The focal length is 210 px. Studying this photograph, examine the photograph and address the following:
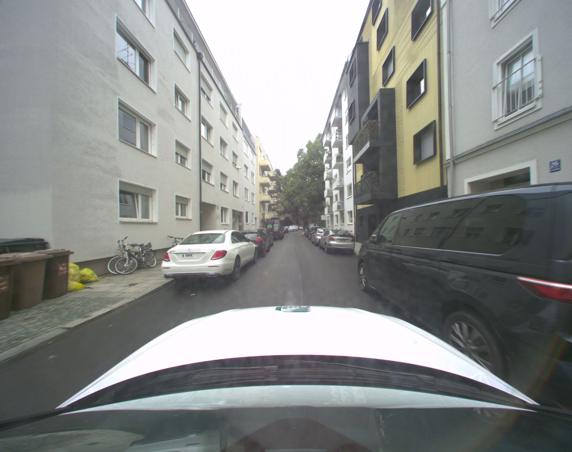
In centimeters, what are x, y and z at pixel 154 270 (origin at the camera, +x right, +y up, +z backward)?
(-482, -161, -761)

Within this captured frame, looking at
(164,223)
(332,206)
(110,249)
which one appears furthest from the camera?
(332,206)

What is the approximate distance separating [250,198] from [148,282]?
22.3 metres

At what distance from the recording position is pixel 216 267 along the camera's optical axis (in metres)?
5.34

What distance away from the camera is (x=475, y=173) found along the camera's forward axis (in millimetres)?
6787

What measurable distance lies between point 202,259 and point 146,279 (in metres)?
2.34

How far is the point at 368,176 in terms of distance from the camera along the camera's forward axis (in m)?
12.4

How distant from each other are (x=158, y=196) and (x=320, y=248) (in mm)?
10463

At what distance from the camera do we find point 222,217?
59.6 ft

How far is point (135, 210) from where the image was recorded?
954 cm

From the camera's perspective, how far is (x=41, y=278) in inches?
174

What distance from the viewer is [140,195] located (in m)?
8.73

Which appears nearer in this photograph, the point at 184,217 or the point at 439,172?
the point at 439,172

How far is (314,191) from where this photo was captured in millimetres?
40968

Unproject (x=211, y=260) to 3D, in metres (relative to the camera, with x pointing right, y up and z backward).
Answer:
(-1.98, -0.89, -5.38)

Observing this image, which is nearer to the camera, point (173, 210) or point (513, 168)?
point (513, 168)

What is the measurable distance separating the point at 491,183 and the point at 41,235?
44.4 feet

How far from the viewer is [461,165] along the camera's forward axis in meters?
7.33

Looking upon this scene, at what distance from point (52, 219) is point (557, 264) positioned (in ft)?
28.9

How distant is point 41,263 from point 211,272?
3.31 m

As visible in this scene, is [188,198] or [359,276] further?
[188,198]

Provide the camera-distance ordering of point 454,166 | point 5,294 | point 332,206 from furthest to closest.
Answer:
point 332,206, point 454,166, point 5,294

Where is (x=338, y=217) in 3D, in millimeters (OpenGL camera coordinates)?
(6250, 961, -27560)
